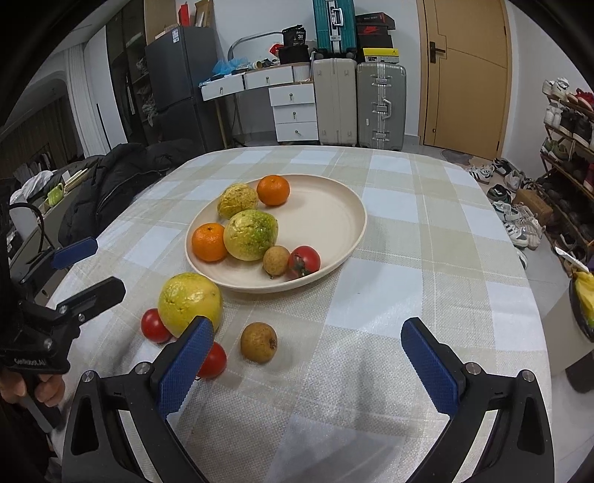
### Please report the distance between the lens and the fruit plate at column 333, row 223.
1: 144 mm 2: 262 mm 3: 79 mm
2

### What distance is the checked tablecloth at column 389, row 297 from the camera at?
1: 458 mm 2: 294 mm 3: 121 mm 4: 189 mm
4

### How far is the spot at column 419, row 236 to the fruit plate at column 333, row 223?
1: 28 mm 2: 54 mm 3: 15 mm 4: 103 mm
4

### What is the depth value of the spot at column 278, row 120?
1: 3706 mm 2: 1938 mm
2

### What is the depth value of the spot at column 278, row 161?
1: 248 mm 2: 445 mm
2

